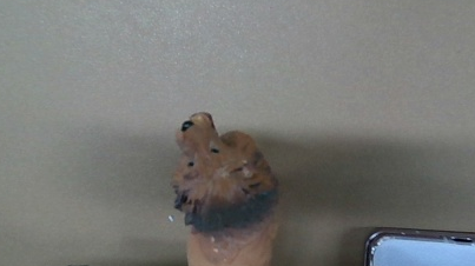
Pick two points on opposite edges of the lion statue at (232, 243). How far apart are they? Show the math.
True size ≈ 3.0 cm
Opposite edges: (187, 250), (274, 238)
Apparent size = √((274 − 187)² + (250 − 238)²) = 88 px
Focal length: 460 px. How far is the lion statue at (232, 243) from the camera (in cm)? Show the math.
Distance from the camera = focal length × true size ÷ apparent size = 460 × 3.0 ÷ 88 = 15.7 cm
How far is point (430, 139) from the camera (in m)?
0.20
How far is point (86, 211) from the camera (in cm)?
20.6
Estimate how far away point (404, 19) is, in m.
0.20
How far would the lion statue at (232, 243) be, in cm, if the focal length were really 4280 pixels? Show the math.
Distance from the camera = focal length × true size ÷ apparent size = 4280 × 3.0 ÷ 88 = 145.9 cm
